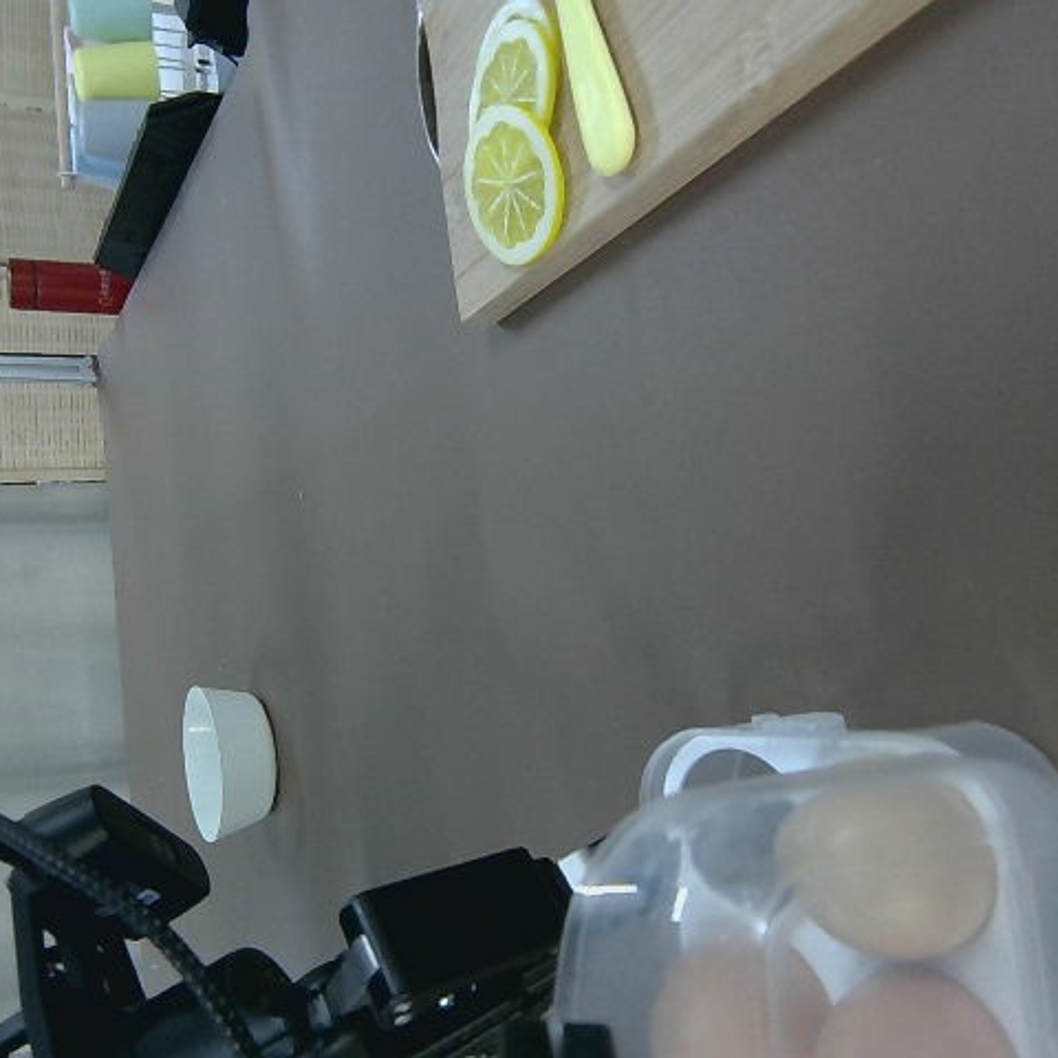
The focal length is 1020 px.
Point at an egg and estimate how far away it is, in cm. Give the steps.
Position in the image: (889, 865)
Opposite edges: (785, 880), (996, 864)
Apparent span = sqrt((996 - 785)^2 + (880 - 864)^2) = 212 px
True span ≈ 4.2 cm
Distance = focal length * true span / apparent span = 1020 * 4.2 / 212 = 20.2 cm
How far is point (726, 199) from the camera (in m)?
0.31
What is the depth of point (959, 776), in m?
0.21
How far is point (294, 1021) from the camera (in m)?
0.27
